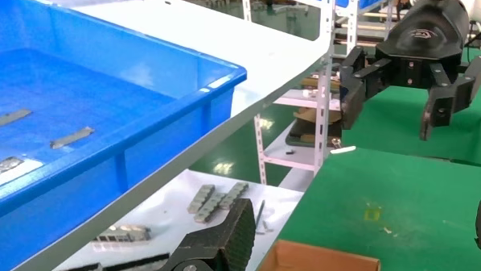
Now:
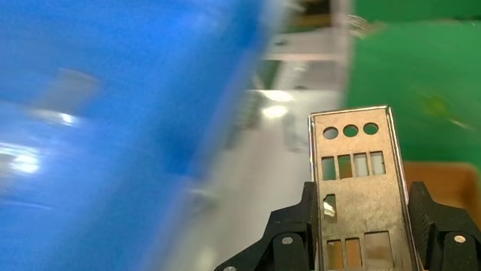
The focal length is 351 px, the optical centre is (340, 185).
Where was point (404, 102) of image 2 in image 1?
[349, 207]
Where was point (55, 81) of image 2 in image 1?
[76, 130]
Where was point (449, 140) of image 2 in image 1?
[375, 242]
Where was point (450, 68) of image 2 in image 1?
[396, 189]
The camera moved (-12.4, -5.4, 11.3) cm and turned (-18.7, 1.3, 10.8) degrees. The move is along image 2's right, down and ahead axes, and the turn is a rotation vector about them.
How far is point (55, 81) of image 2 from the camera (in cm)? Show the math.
Match in image 1: (76, 130)
Lens distortion: small
Corrected for the turn = (76, 130) rotated by (18.7, -1.3, -10.8) degrees = (21, 60)
Shift in x = 21 - 55 = -34 px
Pixels from centre = 21 - 340 = -319 px
Depth = (focal length · move right - pixels from centre · move ahead) / shift = (351 · (-12.4) - (-319) · 11.3) / (-34) = (-4352.4 - (-3604.7)) / (-34) = -747.7 / (-34) = 22.0 cm
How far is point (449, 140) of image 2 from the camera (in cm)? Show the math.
Match in image 1: (375, 242)
Lens distortion: small
Corrected for the turn = (375, 242) rotated by (18.7, -1.3, -10.8) degrees = (366, 120)
Shift in x = 366 - 449 = -83 px
Pixels from centre = 366 - 340 = 26 px
Depth = (focal length · move right - pixels from centre · move ahead) / shift = (351 · (-12.4) - 26 · 11.3) / (-83) = (-4352.4 - 293.8) / (-83) = -4646.2 / (-83) = 56.0 cm
